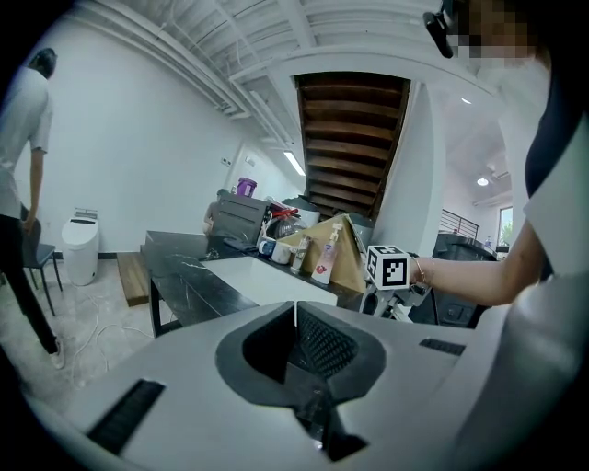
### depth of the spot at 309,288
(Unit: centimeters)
50.8cm

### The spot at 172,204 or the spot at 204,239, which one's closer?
the spot at 204,239

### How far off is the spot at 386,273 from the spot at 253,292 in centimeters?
31.6cm

